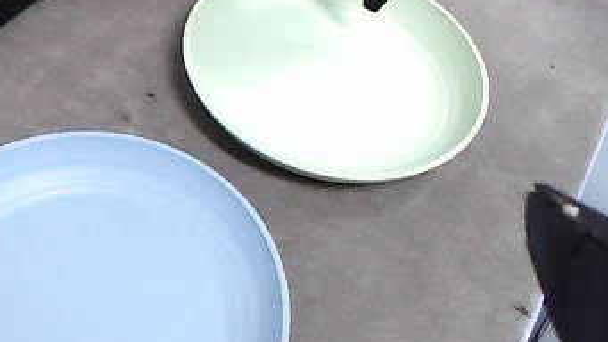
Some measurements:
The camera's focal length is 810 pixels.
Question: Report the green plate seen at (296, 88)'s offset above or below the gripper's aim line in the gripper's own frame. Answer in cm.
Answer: Shift 13.5 cm down.

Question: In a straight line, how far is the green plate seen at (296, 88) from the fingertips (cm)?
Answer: The gap is 39.7 cm.

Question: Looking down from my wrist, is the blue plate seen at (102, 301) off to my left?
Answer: Yes.

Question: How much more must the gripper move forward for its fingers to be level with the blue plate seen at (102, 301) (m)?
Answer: Approx. 0.221 m.

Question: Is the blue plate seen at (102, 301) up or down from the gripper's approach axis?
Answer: Move down.

